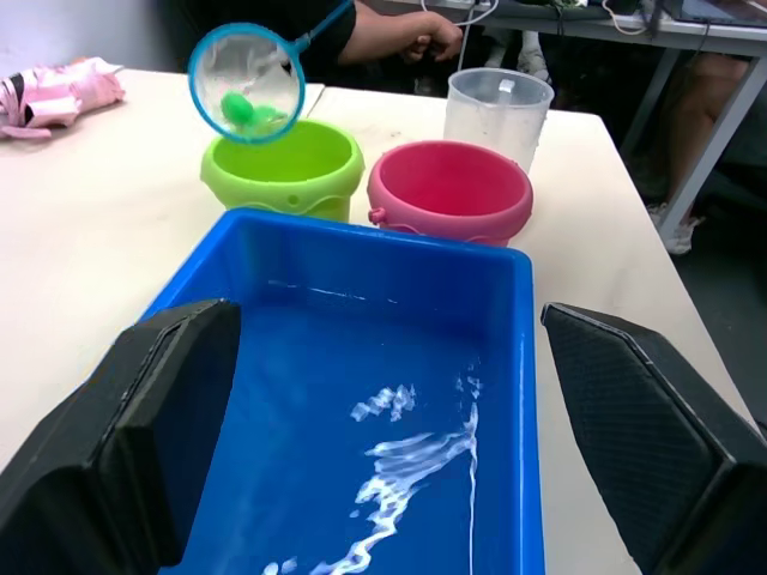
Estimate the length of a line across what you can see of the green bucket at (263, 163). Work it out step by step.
Real size ~ 10.2 cm
Edge pixels: (204, 156), (361, 175)
Size in pixels = sqrt((361 - 204)**2 + (175 - 156)**2) = 158 px
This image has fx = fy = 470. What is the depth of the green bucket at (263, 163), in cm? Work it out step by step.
Distance = focal length * real size / size in pixels = 470 * 10.2 / 158 = 30.3 cm
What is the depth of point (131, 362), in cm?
6.4
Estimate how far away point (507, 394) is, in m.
0.196
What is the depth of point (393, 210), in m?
0.277
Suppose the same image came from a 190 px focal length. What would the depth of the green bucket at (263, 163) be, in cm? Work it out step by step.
Distance = focal length * real size / size in pixels = 190 * 10.2 / 158 = 12.3 cm
